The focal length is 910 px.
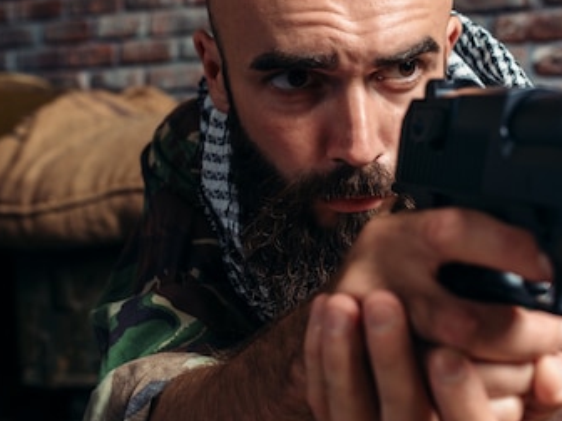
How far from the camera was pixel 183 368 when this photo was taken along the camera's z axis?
2.93ft

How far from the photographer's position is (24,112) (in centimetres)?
208

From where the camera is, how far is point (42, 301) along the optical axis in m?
1.92

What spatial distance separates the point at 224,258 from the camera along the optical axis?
42.4 inches

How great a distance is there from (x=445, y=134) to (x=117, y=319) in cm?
57

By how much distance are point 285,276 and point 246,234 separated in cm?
7

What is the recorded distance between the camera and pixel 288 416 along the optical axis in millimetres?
695

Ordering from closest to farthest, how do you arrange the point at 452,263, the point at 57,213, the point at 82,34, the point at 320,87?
the point at 452,263, the point at 320,87, the point at 57,213, the point at 82,34

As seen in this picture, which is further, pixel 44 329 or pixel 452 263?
pixel 44 329

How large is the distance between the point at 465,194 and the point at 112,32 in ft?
7.22

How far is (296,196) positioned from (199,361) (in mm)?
195

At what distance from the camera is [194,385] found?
0.82m

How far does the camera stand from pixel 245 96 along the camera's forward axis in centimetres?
100

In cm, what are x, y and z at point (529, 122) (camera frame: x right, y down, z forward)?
(14, -5, 50)

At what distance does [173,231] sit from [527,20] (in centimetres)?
119

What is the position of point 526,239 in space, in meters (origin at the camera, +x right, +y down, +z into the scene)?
(0.14, 0.02, 0.50)

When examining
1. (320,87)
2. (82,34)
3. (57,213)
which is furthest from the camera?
(82,34)

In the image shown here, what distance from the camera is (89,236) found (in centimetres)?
179

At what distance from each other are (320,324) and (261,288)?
46 cm

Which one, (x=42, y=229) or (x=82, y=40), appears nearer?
(x=42, y=229)

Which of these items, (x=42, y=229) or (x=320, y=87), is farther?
(x=42, y=229)

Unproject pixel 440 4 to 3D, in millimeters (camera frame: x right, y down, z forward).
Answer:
(174, -225, 969)

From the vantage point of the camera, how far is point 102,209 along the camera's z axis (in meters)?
1.75
